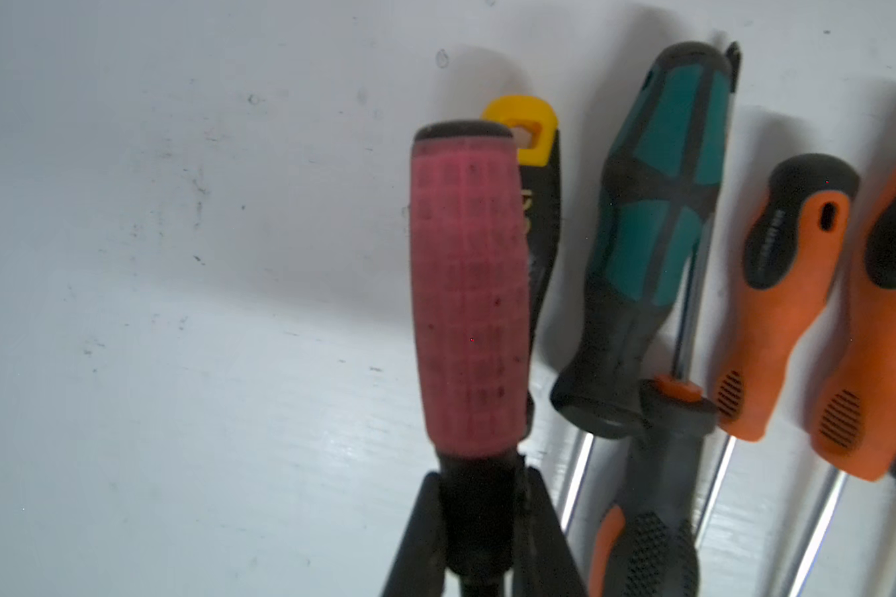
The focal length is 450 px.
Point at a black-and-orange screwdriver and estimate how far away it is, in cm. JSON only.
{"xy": [785, 270], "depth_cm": 12.6}
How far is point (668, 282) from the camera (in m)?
0.121
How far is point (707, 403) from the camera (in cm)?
13.4
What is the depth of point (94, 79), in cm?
14.7
